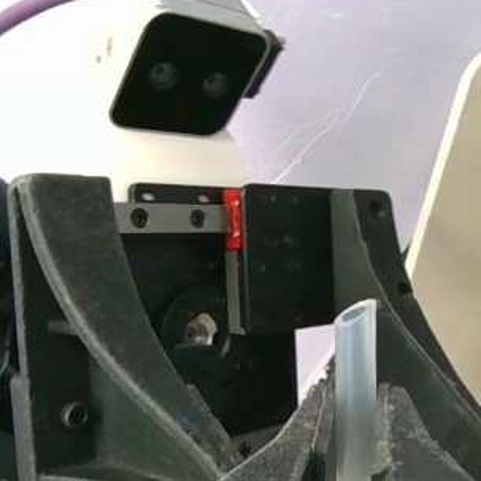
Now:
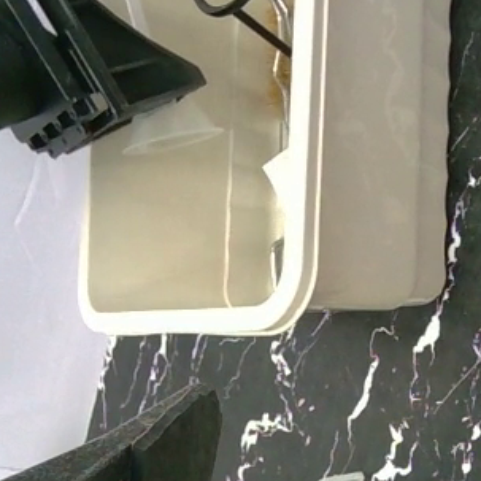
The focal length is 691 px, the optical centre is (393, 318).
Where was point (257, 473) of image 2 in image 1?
out of view
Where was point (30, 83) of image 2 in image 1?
moved
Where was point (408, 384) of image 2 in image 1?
out of view
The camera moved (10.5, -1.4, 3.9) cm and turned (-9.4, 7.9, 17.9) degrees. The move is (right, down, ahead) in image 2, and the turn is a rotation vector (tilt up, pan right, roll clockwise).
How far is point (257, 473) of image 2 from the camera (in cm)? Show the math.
Same point in image 1: out of view, so can't triangulate
Estimated depth ≈ 53.9 cm
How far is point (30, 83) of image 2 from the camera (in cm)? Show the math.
Same point in image 1: it moved, so can't triangulate
Estimated depth ≈ 35.5 cm
